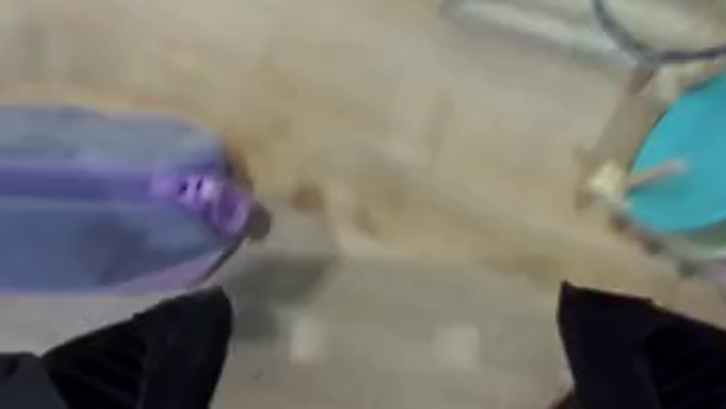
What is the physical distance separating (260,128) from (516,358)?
18.5 centimetres

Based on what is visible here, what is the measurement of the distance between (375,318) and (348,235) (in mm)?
46

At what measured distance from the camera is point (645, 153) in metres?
0.405

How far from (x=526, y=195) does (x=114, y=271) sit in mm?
220

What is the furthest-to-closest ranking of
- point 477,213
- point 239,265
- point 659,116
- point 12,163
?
point 659,116 → point 477,213 → point 239,265 → point 12,163

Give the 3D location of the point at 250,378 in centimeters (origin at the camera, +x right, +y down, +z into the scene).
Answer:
(-5.6, 8.8, 36.4)

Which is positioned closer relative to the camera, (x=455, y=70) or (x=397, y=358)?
(x=397, y=358)

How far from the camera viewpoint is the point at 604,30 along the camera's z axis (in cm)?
41.5

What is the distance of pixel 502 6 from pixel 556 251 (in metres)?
0.139

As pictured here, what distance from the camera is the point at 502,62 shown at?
1.352ft

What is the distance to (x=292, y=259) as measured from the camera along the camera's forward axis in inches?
14.80

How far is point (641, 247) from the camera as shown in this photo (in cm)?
41.4

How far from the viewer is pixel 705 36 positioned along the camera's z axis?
411mm

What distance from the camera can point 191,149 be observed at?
0.993 feet

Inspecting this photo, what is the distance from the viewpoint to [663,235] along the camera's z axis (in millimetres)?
376

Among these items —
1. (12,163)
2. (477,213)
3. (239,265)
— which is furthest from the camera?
(477,213)

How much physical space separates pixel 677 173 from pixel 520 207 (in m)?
0.083

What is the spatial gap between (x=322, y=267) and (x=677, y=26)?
0.246m

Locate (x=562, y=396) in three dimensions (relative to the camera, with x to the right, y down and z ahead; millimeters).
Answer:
(111, 106, 393)

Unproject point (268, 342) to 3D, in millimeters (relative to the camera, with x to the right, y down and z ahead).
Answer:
(-48, 71, 368)

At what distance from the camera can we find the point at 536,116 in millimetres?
412

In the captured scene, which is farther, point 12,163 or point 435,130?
point 435,130

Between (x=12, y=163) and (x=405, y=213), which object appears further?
(x=405, y=213)
